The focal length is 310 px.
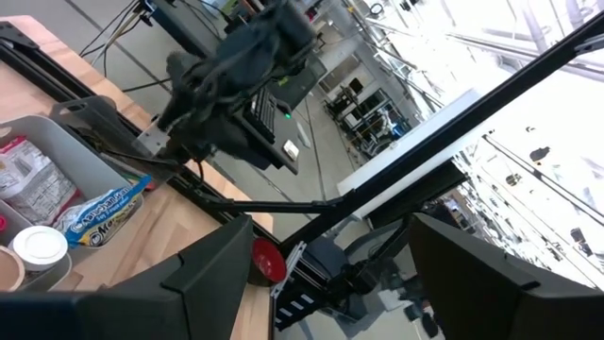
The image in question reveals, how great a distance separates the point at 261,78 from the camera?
396mm

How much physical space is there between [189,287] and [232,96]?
0.377 metres

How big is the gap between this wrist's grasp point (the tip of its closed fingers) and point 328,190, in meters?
3.591

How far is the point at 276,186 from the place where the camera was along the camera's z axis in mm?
2893

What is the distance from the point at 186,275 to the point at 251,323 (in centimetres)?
62.6

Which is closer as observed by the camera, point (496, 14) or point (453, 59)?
point (496, 14)

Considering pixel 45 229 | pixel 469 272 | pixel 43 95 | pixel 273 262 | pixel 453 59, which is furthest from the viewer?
pixel 453 59

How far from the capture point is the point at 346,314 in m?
1.672

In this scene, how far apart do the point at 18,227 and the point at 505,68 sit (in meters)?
4.510

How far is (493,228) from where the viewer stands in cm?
390.8

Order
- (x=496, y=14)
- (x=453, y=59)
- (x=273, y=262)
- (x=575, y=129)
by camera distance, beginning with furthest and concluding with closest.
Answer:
(x=453, y=59), (x=496, y=14), (x=575, y=129), (x=273, y=262)

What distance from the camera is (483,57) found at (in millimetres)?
3860

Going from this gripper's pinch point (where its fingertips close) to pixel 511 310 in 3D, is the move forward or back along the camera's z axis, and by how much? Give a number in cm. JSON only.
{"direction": "back", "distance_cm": 4.9}

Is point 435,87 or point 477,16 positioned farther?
point 435,87

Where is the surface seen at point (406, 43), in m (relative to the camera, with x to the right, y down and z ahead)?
(1.482, -1.881, 4.439)

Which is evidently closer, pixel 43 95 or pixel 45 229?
pixel 45 229

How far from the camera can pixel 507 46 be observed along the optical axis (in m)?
3.360

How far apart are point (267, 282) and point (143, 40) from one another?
2891 mm

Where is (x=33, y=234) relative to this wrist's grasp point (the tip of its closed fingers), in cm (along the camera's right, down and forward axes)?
(-28.4, 4.3, 19.6)

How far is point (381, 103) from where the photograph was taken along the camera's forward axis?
4714mm

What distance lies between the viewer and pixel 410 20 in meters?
4.333

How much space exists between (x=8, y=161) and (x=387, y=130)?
475.7 centimetres

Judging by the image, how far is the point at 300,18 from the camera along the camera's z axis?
408 mm

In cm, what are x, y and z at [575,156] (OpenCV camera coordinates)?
(298.6, -18.3, 333.9)

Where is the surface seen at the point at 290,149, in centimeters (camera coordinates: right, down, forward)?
(-6.1, -9.8, 129.5)

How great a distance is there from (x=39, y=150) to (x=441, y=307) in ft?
1.791

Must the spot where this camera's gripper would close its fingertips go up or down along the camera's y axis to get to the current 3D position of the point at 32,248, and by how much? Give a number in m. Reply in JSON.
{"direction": "down", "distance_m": 0.055}
